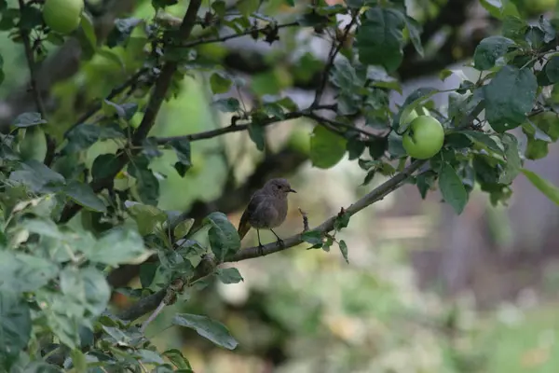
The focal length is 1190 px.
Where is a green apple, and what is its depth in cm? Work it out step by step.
Location: (423, 137)
Edges: (411, 156), (435, 118)
Size in the image = √((435 − 411)² + (156 − 118)²) = 45 px
Physical size ≈ 5.9 cm
Distance = focal length × physical size ÷ size in the image = 1190 × 5.9 ÷ 45 = 156.0 cm
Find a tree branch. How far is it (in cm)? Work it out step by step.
Location: (272, 247)
Edges: (121, 317), (426, 160)
Size in the image = √((426 − 121)² + (317 − 160)²) = 343 px
Physical size ≈ 47.6 cm
Distance = focal length × physical size ÷ size in the image = 1190 × 47.6 ÷ 343 = 165.1 cm
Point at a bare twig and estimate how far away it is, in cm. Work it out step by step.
Location: (238, 34)
Edges: (179, 46), (298, 22)
Size in the image = √((298 − 179)² + (46 − 22)²) = 121 px
Physical size ≈ 20.4 cm
Distance = focal length × physical size ÷ size in the image = 1190 × 20.4 ÷ 121 = 200.6 cm
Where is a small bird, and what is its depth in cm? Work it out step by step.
Location: (266, 209)
Edges: (241, 239), (284, 179)
Size in the image = √((284 − 241)² + (239 − 179)²) = 74 px
Physical size ≈ 13.3 cm
Distance = focal length × physical size ÷ size in the image = 1190 × 13.3 ÷ 74 = 213.9 cm
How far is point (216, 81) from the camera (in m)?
2.033
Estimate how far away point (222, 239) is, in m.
1.608
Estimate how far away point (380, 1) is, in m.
1.849
